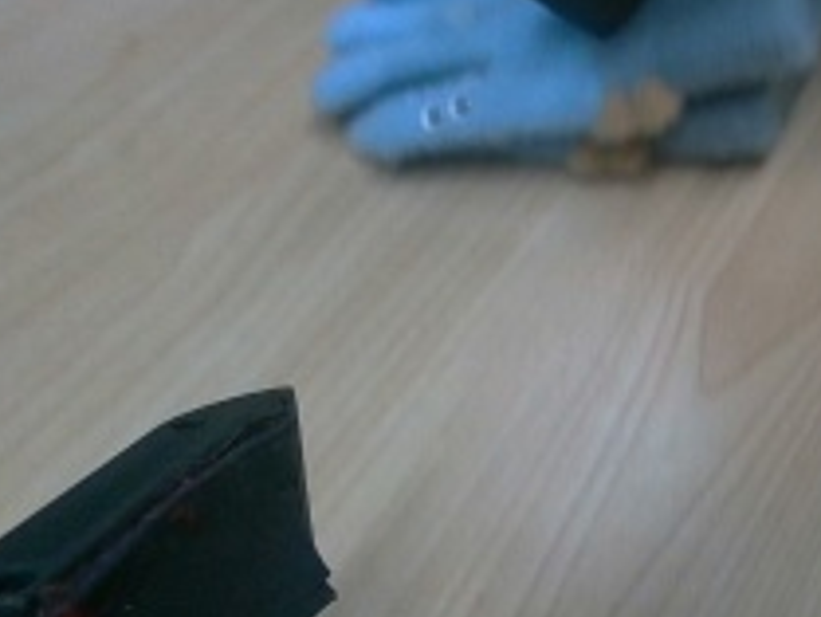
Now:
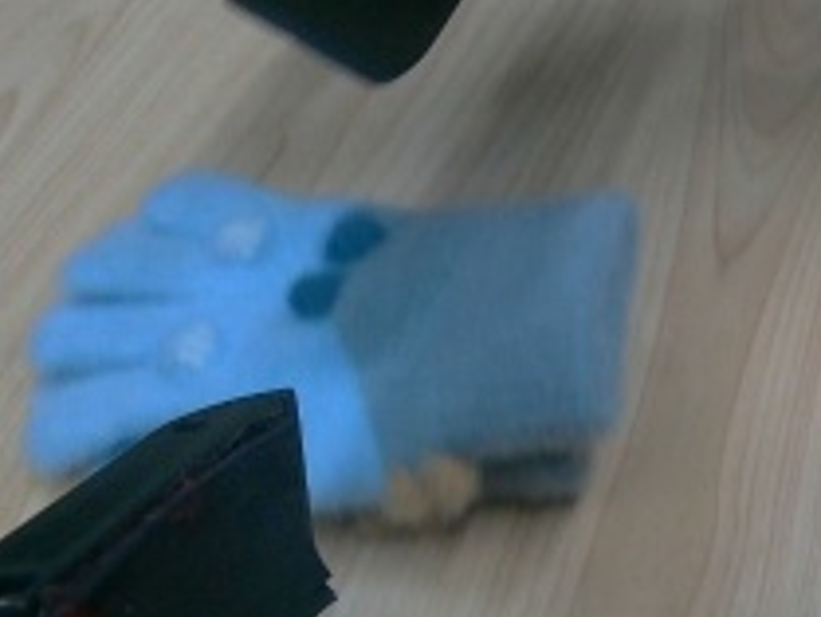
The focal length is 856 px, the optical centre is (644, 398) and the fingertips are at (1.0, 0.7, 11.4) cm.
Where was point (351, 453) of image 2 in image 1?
[576, 81]
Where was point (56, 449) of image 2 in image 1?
[333, 101]
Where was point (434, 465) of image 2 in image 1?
[644, 87]
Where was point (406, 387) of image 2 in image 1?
[630, 21]
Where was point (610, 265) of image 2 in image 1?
out of view
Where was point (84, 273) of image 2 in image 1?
out of view
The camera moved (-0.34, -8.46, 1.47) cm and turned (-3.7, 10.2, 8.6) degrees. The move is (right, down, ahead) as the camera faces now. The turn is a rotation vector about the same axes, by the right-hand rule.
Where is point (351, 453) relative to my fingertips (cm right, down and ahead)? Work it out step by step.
Match in image 1: (576, 81)
Lens distortion: small
Without the rotation = (576, 81) rotated by (3.7, -10.2, -8.6) degrees = (360, 30)
Disparity in y = 30 - 453 = -423 px
Pixels from centre = 30 - 398 = -368 px
Depth = (focal length * move down - pixels from centre * move ahead) / disparity = (856 * (-8.46) - (-368) * 1.47) / (-423) = (-7241.76 - (-540.96)) / (-423) = -6700.8 / (-423) = 15.8 cm
Right of the camera = (x - centre x) * depth / focal length = (351 - 644) * 15.8 / 856 = -5.4 cm
Down from the camera = (y - centre y) * depth / focal length = (453 - 398) * 15.8 / 856 = 1.0 cm
Offset = (right, down, depth) - fingertips = (-5.4, 1.0, 15.8) - (1.0, 0.7, 11.4) = (-6.4, 0.3, 4.4) cm
Between the fingers? no
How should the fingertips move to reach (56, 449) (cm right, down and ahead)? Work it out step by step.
Match in image 1: (333, 101)
Lens distortion: small
Without the rotation = (333, 101) rotated by (3.7, -10.2, -8.6) degrees = (84, 75)
Disparity in y = 75 - 449 = -374 px
Pixels from centre = 75 - 398 = -323 px
Depth = (focal length * move down - pixels from centre * move ahead) / disparity = (856 * (-8.46) - (-323) * 1.47) / (-374) = (-7241.76 - (-474.81)) / (-374) = -6766.95 / (-374) = 18.1 cm
Right of the camera ~ -12.6 cm
Down from the camera ~ 1.1 cm
Offset = (right, down, depth) - fingertips = (-12.6, 1.1, 18.1) - (1.0, 0.7, 11.4) = (-13.6, 0.4, 6.7) cm
Between the fingers? no
